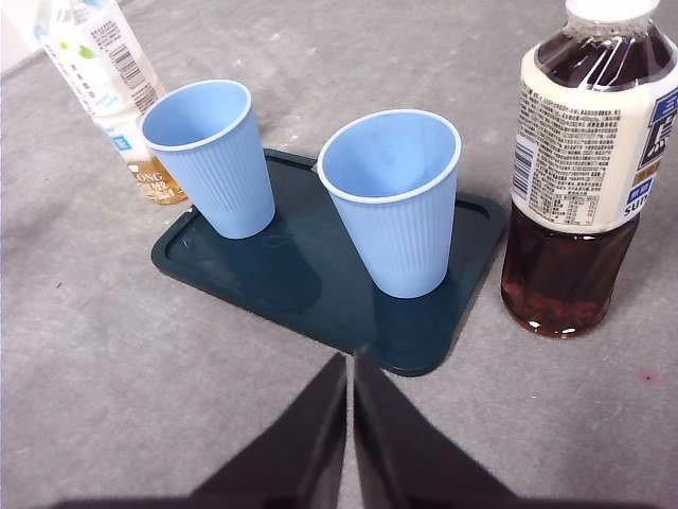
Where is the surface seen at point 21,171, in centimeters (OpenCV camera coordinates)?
(-36.8, -9.2, 54.1)

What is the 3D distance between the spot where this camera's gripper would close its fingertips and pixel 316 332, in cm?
20.4

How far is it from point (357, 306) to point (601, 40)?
8.46 inches

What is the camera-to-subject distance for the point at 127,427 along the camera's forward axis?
0.31m

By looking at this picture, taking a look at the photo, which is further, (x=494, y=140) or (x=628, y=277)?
(x=494, y=140)

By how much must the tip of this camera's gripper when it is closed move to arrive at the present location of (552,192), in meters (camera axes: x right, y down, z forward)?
(0.089, -0.056, 0.087)

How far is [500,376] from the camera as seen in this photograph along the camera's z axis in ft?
0.94

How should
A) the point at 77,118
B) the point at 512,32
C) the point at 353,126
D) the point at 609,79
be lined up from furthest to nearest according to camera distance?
1. the point at 77,118
2. the point at 512,32
3. the point at 353,126
4. the point at 609,79

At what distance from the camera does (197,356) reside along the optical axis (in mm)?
338

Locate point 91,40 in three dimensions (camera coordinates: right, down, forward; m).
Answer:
(-0.177, -0.146, 0.331)

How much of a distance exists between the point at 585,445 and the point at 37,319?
40.4 centimetres

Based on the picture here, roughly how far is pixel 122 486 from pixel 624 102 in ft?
1.07

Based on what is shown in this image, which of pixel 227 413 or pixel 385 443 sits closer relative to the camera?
pixel 385 443

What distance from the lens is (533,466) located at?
0.831ft

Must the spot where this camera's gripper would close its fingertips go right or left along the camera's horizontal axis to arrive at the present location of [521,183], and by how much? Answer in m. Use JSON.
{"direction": "right", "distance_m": 0.082}

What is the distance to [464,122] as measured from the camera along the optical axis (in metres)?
0.45

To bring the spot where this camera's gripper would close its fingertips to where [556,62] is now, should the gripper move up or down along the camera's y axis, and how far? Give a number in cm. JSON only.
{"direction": "up", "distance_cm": 10.3}

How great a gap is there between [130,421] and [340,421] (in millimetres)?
264

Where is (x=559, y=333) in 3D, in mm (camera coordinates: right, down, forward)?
(128, 49, 289)

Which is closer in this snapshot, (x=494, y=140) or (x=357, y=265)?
(x=357, y=265)

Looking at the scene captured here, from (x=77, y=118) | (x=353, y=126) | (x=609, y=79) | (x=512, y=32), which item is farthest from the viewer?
(x=77, y=118)

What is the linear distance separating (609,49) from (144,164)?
0.36 meters

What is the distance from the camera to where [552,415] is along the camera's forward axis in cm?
26.8

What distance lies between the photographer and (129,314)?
37.4cm

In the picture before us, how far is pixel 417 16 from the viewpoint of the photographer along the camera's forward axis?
59.9 centimetres

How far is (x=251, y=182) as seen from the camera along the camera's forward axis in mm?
361

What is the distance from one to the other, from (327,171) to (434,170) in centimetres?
7.1
